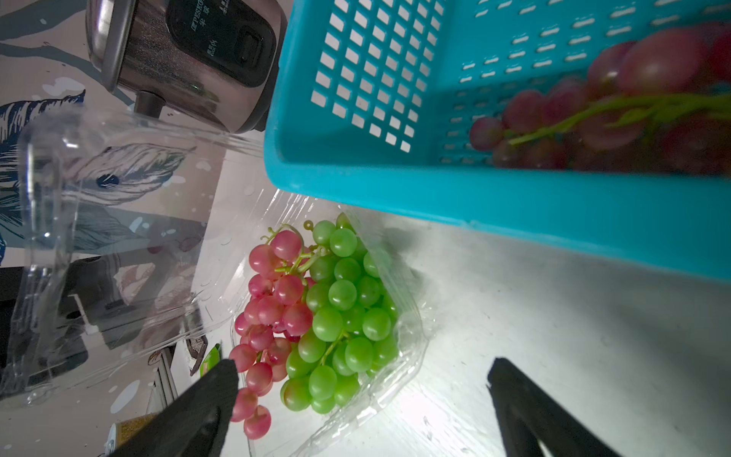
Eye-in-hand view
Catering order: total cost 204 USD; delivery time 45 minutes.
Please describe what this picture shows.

The picture shows red and green grapes in a clear plastic container on a white surface, beside a turquoise perforated basket holding more red grapes, with a metallic appliance in the background and dark gripper fingers at the lower edge.

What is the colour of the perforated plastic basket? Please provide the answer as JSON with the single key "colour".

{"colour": "turquoise"}

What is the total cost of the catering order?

204 USD

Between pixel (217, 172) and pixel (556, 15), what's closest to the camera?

pixel (556, 15)

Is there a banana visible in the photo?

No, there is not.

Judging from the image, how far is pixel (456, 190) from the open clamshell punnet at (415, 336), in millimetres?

136 millimeters

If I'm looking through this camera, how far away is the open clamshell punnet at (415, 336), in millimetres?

173 millimeters

